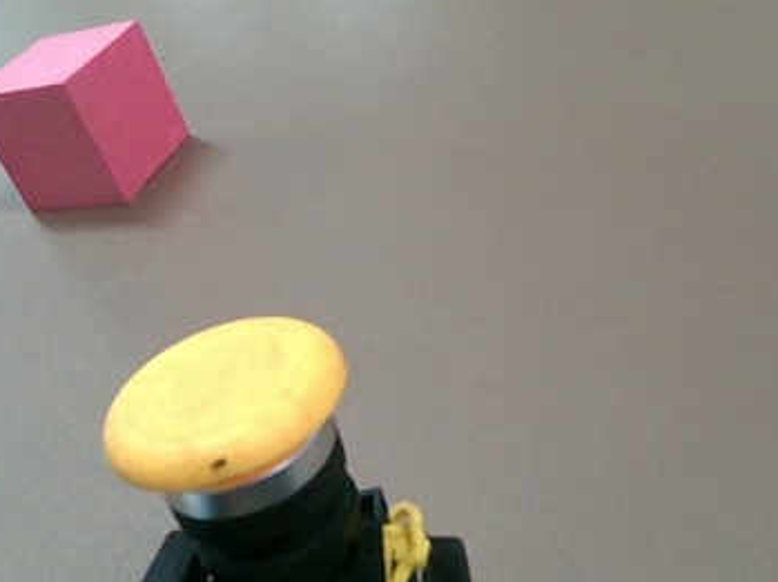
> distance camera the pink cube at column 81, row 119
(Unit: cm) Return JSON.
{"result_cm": 34.9}
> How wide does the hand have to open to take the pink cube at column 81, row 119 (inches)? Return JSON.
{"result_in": 3.1}
